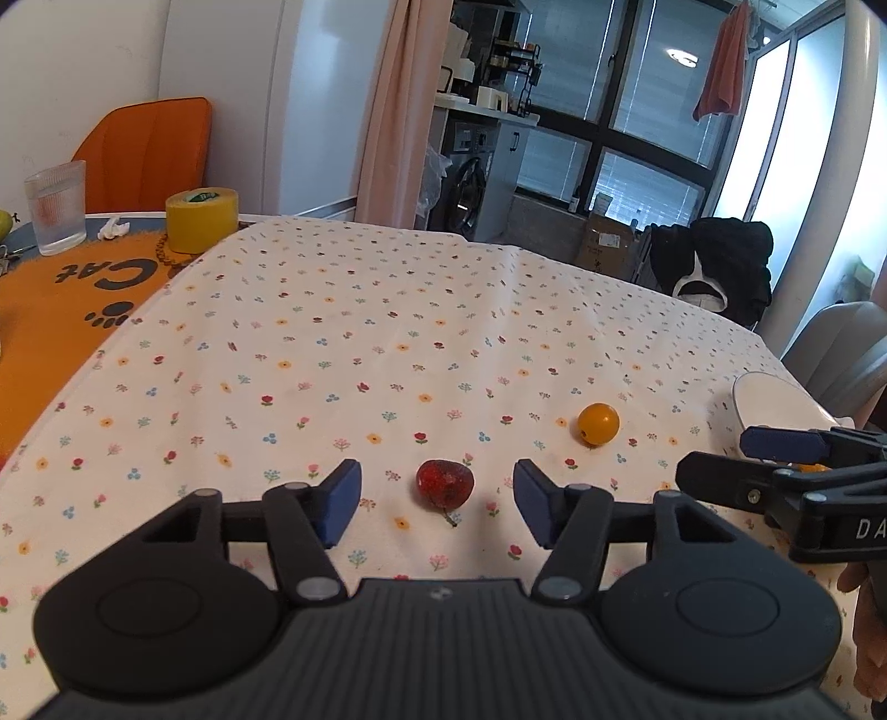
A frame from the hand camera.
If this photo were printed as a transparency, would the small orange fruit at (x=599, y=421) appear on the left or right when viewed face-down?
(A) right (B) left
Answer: B
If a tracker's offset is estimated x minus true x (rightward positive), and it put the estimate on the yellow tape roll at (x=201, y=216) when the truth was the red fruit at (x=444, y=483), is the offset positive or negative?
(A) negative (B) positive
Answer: A
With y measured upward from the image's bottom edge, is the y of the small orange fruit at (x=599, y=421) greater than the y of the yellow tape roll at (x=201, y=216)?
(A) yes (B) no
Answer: B
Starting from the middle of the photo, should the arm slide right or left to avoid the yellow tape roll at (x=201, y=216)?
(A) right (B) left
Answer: A
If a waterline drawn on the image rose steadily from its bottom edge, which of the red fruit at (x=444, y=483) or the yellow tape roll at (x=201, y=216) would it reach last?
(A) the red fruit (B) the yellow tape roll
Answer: B
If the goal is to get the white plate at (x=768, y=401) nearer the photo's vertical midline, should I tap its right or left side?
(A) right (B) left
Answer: A
